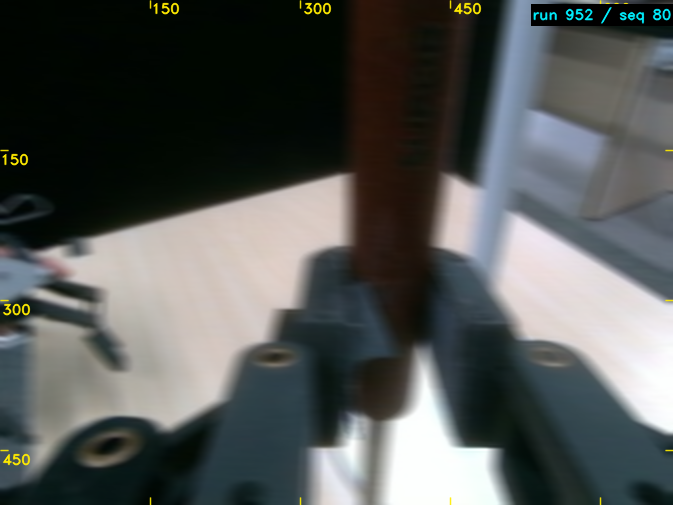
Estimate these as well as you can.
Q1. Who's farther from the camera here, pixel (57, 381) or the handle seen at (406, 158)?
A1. pixel (57, 381)

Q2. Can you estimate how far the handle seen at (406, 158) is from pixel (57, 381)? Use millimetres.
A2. 445 mm

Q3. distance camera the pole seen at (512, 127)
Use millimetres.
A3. 241 mm

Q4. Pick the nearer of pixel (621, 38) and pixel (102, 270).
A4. pixel (102, 270)

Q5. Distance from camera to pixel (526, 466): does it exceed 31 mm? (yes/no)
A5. yes

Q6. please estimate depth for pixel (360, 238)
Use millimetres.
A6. 87 mm

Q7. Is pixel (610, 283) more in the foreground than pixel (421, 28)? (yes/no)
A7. no

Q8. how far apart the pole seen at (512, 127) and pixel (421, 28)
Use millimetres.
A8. 194 mm

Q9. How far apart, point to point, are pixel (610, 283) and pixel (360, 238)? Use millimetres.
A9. 529 mm

